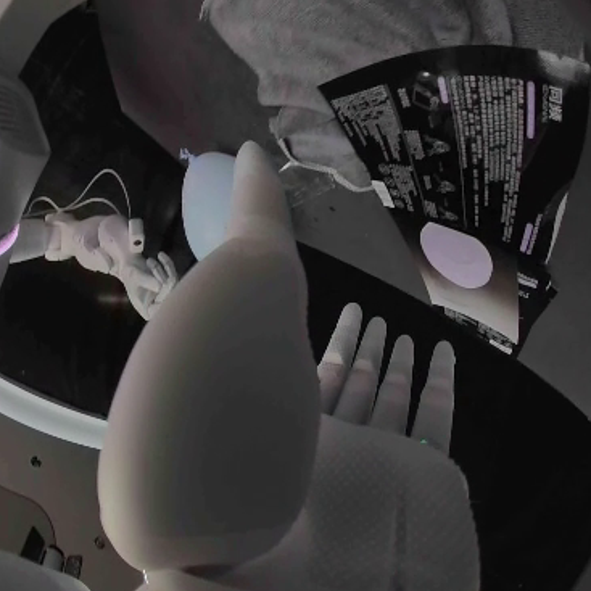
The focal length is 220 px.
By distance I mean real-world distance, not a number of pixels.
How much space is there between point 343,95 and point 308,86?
0.035m

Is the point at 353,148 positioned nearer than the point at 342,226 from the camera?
Yes

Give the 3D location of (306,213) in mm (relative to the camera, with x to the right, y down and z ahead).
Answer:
(22, -124, 401)

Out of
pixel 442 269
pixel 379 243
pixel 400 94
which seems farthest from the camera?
pixel 379 243

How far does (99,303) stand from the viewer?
3.352ft

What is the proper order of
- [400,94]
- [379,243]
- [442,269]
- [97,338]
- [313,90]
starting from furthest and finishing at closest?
[97,338] > [379,243] > [442,269] > [313,90] > [400,94]

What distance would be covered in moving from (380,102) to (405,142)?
29 mm

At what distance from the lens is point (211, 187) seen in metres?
0.310

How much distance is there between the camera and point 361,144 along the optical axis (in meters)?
0.163

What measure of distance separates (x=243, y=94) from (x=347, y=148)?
0.139m

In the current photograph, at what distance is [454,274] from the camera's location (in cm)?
21.4

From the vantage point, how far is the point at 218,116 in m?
0.286

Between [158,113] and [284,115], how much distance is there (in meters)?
0.427

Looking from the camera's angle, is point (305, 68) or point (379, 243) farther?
point (379, 243)

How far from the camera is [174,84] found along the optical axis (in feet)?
0.844

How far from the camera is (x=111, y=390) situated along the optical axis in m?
1.248

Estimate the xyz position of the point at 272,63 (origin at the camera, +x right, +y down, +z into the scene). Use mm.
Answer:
(-17, -161, 149)

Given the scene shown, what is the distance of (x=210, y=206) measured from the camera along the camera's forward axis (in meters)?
0.314

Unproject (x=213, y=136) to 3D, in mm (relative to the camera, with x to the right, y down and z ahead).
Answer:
(-151, -244, 354)

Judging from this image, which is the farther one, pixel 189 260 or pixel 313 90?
pixel 189 260

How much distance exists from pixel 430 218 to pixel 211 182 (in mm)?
301

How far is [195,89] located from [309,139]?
19.8 cm

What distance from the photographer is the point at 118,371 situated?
1246 mm
